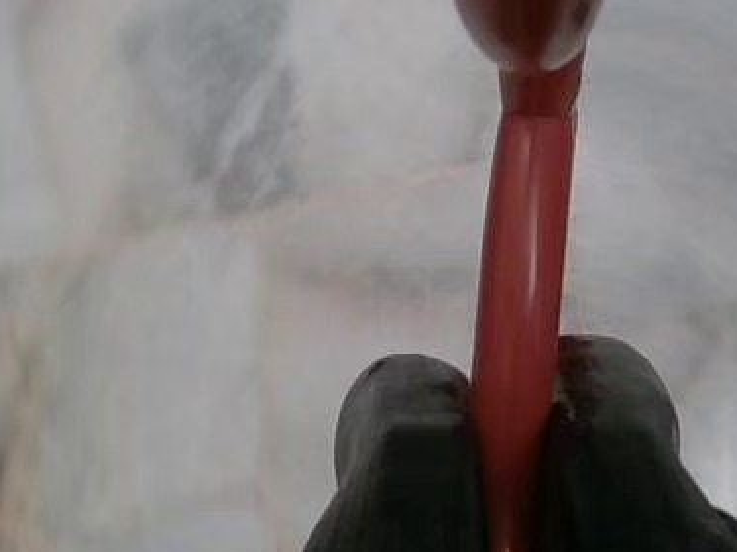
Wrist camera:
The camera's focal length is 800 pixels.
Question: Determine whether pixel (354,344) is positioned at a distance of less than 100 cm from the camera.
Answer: Yes

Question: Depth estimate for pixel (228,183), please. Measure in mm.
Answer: Around 683 mm

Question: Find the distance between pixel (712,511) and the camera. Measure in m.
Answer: Around 0.065 m

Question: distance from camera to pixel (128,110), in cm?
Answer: Around 71.0 cm

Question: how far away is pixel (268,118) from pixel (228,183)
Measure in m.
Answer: Around 0.063 m

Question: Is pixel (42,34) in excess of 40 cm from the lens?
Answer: Yes

